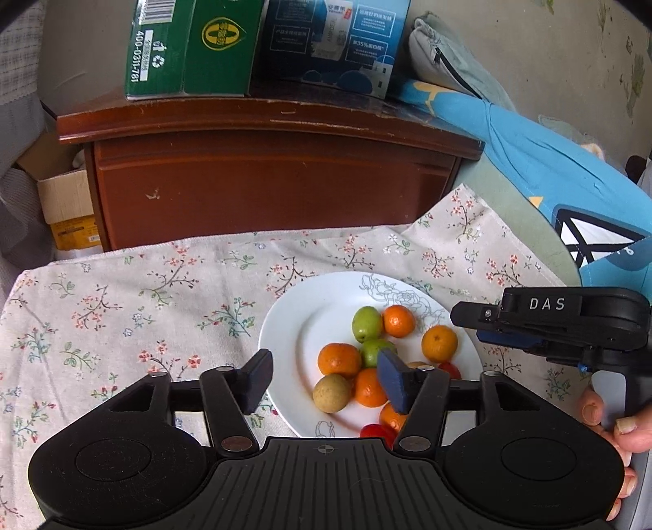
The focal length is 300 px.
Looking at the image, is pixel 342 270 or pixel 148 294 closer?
pixel 148 294

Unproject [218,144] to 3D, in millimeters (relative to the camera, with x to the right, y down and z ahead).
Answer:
(-102, -128, 252)

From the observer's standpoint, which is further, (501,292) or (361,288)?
(501,292)

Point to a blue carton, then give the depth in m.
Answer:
[334,41], 0.387 m

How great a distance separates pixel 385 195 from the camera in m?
0.37

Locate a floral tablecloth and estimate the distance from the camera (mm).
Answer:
[143, 310], 242 mm

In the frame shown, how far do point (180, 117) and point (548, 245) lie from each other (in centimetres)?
39.3

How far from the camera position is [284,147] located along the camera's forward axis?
0.914ft

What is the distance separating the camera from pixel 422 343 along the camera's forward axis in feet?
0.87

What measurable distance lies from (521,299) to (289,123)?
234 millimetres

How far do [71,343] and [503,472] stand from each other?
0.30m

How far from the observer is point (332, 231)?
0.37m

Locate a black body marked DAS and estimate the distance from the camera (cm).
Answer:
(546, 322), 11.8 cm

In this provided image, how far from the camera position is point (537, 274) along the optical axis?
0.932ft

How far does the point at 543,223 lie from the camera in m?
0.28

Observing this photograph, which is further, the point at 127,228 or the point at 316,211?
the point at 316,211

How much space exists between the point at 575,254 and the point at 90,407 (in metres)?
0.47

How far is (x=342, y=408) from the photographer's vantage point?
201 mm

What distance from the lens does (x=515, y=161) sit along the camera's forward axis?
0.983ft

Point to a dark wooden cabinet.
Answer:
[265, 179]

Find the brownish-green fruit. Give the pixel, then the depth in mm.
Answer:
[332, 392], 196 mm

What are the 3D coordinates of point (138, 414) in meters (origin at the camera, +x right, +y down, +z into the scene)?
(-0.050, 0.036, 0.064)

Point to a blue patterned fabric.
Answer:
(550, 163)
